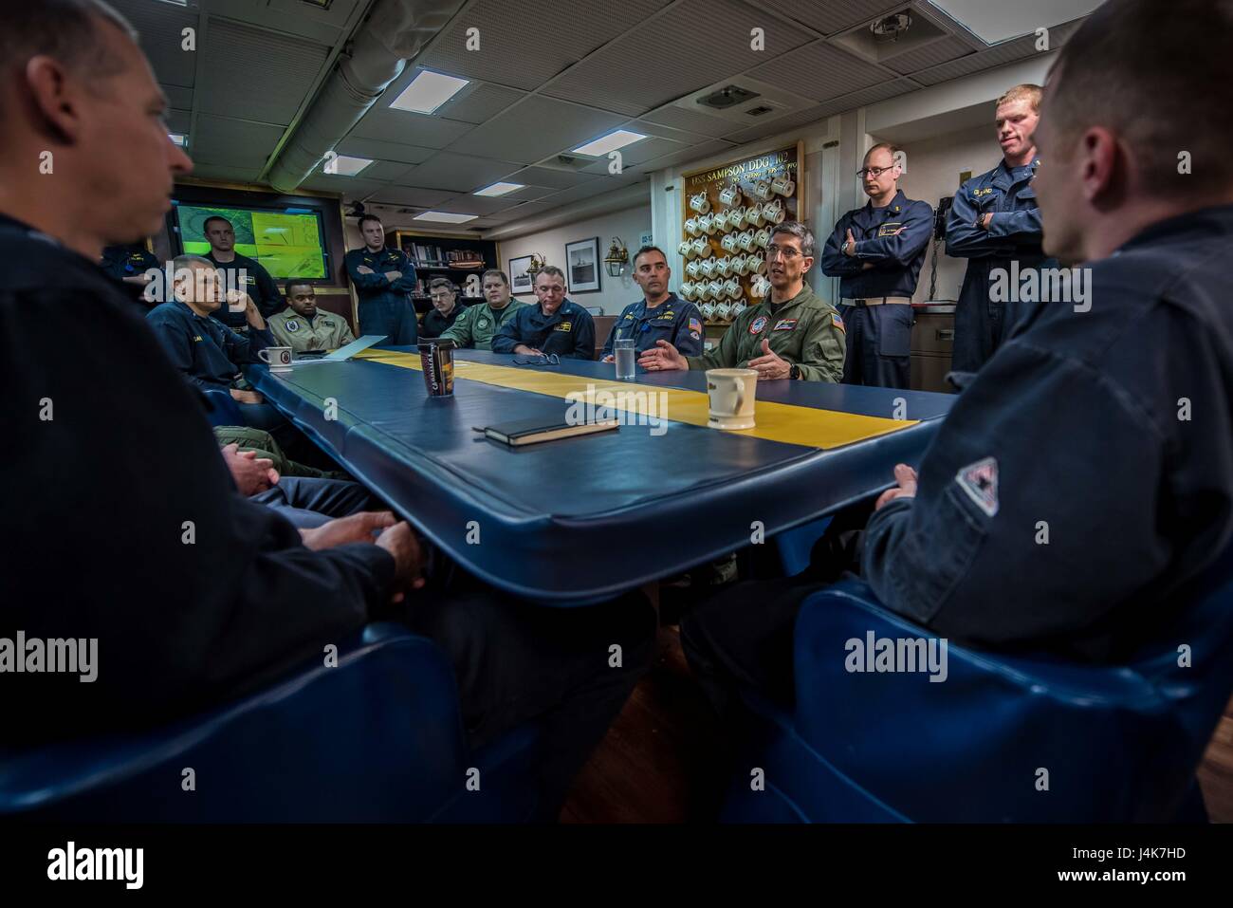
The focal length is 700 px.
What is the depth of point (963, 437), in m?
0.646
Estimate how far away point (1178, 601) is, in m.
0.597
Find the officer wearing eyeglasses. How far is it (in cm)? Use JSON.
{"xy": [879, 273], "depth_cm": 328.3}
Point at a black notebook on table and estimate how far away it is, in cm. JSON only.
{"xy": [542, 431], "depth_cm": 100.8}
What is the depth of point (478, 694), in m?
0.805
